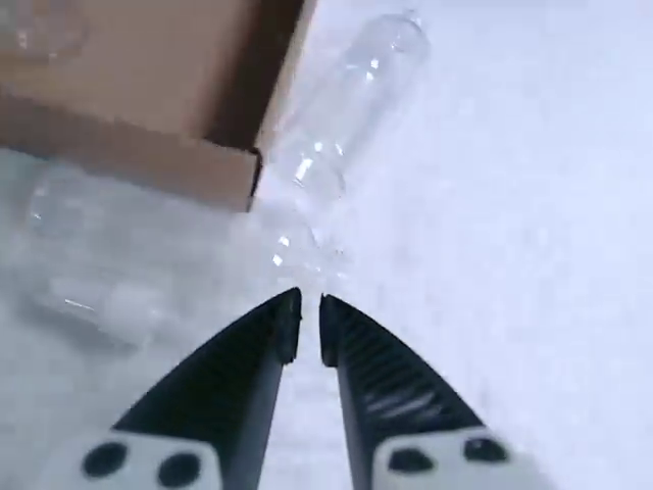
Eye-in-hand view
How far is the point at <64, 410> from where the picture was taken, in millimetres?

The depth is 172 millimetres.

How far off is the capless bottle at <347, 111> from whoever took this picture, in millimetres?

I'd say 250 millimetres.

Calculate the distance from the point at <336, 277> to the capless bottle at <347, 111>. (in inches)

3.7 inches

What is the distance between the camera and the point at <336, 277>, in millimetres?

Looks like 215 millimetres.

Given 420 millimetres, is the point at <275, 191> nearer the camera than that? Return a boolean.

True

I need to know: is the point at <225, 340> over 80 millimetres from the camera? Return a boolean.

True

